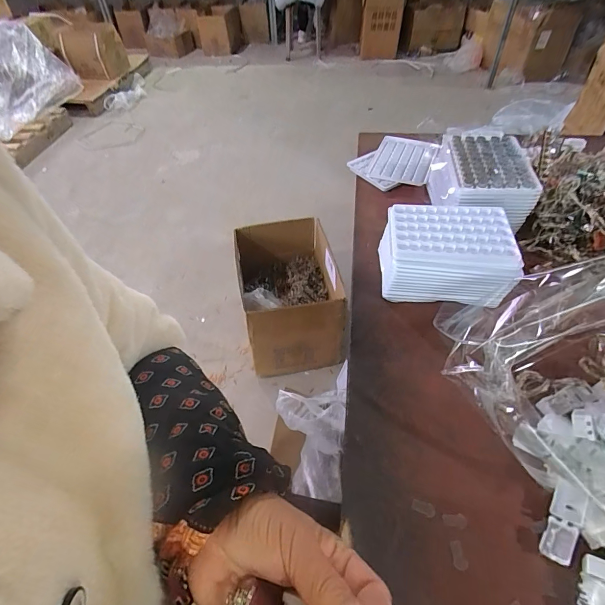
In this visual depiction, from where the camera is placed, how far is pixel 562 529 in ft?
0.911

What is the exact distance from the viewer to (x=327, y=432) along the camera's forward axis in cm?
65.8

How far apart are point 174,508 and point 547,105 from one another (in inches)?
77.63

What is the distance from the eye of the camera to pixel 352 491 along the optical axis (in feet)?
1.004

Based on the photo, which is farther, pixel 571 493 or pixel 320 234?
pixel 320 234

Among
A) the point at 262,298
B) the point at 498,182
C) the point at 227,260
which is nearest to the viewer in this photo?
the point at 498,182

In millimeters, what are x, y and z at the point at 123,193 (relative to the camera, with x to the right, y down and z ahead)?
(-908, -557, 1836)

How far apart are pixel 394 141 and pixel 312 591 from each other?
648 mm

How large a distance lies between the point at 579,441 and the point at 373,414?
165mm

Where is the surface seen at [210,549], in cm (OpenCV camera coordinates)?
(-5.1, 13.6, 20.4)

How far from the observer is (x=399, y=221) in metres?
0.419

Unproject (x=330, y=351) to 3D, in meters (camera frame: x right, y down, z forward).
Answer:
(0.084, 0.147, 1.119)

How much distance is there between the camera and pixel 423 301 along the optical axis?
0.428 metres

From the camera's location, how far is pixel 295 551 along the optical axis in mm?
189

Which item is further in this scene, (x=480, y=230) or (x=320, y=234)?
(x=320, y=234)

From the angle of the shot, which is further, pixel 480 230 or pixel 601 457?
pixel 480 230

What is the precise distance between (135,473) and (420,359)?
0.917ft

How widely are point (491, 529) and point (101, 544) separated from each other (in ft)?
0.880

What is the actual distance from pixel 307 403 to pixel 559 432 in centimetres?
43.6

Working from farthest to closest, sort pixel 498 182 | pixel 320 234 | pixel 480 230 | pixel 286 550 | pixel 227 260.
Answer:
pixel 227 260
pixel 320 234
pixel 498 182
pixel 480 230
pixel 286 550

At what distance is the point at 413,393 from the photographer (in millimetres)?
356

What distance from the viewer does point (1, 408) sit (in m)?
0.163

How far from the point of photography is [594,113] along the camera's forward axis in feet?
3.745
